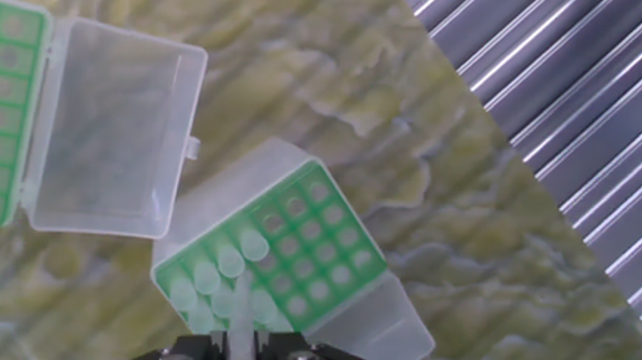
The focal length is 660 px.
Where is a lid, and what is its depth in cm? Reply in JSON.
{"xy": [111, 142], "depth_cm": 51.0}
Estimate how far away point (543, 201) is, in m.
0.584
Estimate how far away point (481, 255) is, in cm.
58.4
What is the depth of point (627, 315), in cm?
61.9
